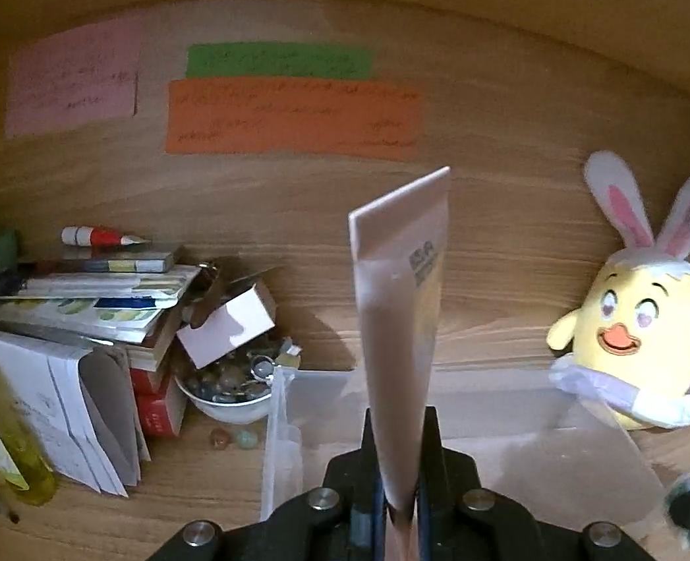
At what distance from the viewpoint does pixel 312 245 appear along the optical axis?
35.4 centimetres

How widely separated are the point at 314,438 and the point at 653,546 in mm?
307

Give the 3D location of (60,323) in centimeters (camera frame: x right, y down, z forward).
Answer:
(-18.8, 2.2, 21.7)

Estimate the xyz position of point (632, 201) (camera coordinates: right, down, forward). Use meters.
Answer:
(0.274, -0.085, 0.316)

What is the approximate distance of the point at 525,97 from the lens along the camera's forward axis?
0.307 m

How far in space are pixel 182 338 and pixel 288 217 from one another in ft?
0.433

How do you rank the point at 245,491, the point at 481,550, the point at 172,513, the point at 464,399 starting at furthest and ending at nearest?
the point at 464,399 > the point at 245,491 > the point at 172,513 > the point at 481,550

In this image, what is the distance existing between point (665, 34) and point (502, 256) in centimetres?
26.1

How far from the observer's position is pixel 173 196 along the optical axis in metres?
0.320

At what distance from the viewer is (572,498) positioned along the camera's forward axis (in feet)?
0.849

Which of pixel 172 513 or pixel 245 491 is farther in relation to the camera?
pixel 245 491

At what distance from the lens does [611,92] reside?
301 mm

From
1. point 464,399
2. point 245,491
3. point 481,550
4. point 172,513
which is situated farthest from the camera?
point 464,399

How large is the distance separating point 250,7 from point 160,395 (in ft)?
0.999

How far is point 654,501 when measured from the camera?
18.2 centimetres

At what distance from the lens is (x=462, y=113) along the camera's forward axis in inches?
12.30

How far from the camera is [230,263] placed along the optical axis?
1.152ft

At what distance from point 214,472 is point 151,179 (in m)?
0.244

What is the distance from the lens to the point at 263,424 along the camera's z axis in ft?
1.065

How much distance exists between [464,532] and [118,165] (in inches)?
13.96

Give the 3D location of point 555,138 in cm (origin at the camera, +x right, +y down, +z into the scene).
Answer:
(19.0, -13.8, 32.4)

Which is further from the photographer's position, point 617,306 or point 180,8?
point 617,306

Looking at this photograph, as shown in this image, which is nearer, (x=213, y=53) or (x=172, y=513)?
(x=172, y=513)
